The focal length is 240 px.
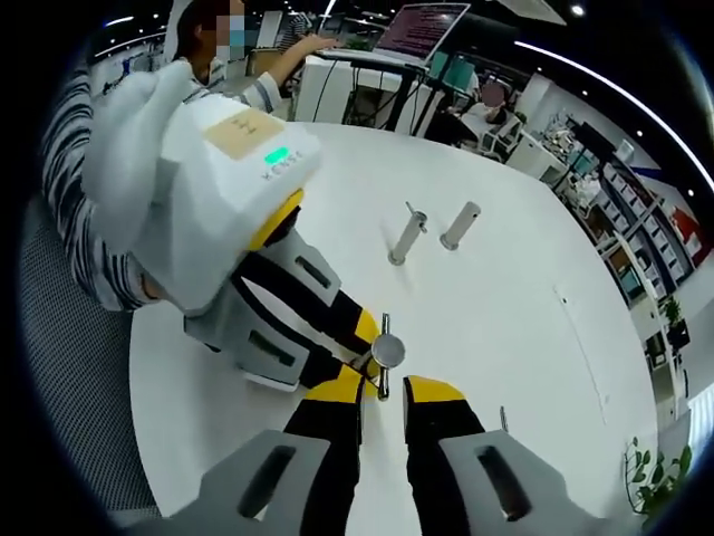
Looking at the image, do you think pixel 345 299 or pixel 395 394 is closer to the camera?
pixel 345 299

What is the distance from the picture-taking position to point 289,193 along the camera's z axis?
6.1 centimetres

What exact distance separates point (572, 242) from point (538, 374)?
52.2 cm

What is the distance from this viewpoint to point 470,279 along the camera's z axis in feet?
0.873

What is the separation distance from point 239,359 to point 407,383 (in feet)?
0.259

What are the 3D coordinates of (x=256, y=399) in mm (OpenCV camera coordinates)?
(-83, 91, 138)

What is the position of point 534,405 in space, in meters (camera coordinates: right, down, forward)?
(0.184, 0.149, 0.186)

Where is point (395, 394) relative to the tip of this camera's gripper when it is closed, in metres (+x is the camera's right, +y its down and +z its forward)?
(0.015, 0.034, 0.043)

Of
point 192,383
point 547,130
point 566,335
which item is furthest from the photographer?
point 547,130

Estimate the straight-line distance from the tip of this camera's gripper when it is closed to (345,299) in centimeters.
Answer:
5.4

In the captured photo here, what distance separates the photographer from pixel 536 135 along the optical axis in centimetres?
335.6

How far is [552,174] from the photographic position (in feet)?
8.341

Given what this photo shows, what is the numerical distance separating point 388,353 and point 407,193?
0.270m

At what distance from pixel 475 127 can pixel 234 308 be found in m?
2.489

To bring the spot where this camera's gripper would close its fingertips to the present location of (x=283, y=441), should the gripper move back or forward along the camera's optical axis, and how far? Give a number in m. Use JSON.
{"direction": "back", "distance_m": 0.071}

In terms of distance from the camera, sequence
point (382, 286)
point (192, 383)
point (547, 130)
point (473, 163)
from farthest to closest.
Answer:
point (547, 130) > point (473, 163) > point (382, 286) > point (192, 383)

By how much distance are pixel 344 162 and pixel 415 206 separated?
0.133m

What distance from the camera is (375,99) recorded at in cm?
178.3

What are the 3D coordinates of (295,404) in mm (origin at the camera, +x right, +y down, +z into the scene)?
(-55, 95, 145)

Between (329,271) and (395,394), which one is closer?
(329,271)

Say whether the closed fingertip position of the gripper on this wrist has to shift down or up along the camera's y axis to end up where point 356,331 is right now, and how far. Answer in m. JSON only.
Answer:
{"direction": "up", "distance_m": 0.025}

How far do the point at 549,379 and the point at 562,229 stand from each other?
1.719 ft

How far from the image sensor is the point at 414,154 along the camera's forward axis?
436 mm

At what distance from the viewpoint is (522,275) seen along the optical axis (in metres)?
0.308

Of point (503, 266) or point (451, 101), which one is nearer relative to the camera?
point (503, 266)

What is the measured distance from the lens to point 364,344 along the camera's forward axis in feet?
0.496

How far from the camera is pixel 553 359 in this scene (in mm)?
232
